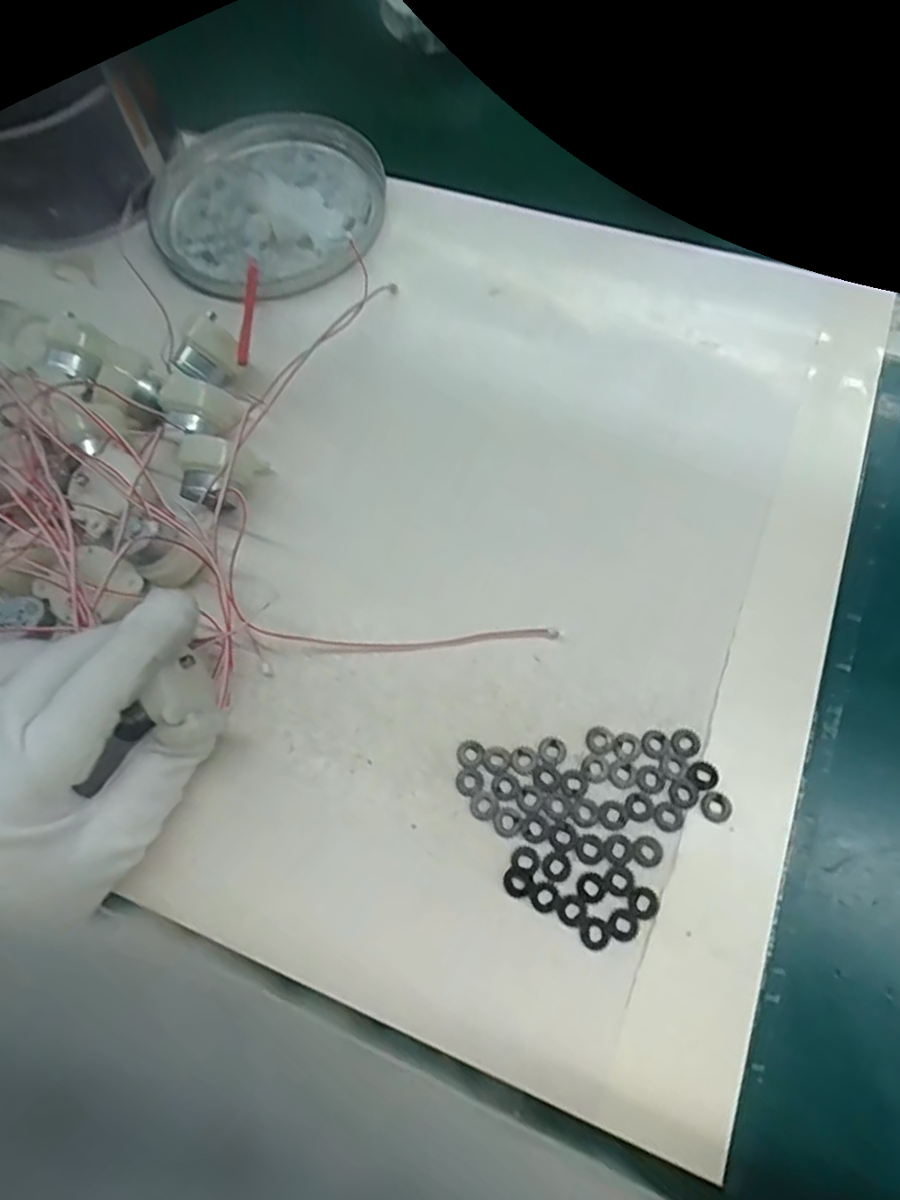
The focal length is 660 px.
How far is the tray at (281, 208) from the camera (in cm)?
38.1
